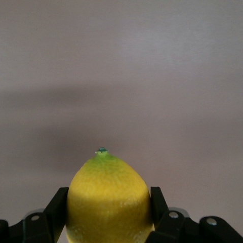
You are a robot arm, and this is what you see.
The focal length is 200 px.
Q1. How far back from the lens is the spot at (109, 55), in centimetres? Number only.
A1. 32.4

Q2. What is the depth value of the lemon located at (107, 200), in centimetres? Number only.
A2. 11.6

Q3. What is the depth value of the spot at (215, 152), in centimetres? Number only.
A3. 37.1

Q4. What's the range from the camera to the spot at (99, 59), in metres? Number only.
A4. 0.325

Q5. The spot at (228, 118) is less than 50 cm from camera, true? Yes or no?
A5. Yes

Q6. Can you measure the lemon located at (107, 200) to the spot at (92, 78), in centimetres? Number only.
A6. 25.1

